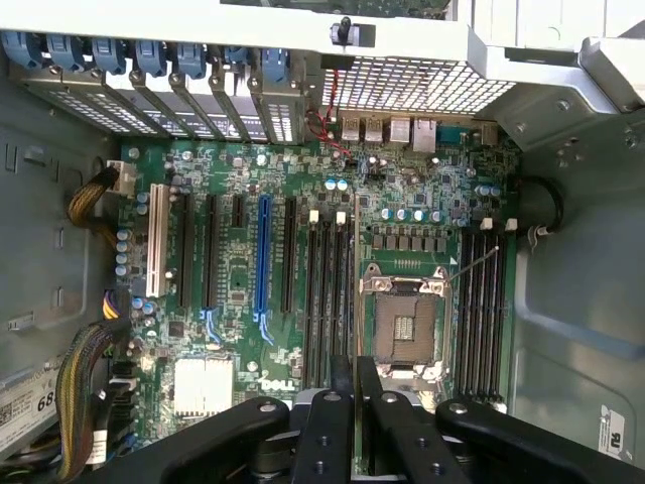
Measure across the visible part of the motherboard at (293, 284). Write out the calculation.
True size ≈ 30.6 cm
Edges: (128, 293), (511, 274)
Apparent size = √((511 - 128)² + (293 - 274)²) = 383 px
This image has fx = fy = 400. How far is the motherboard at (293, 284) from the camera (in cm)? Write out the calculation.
Distance = focal length · true size / apparent size = 400 · 30.6 / 383 = 32.0 cm
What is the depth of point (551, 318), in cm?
28.1
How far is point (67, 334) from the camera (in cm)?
26.4
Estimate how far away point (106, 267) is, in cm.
30.5
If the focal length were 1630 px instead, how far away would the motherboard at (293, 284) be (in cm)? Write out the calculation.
Distance = focal length · true size / apparent size = 1630 · 30.6 / 383 = 130.2 cm
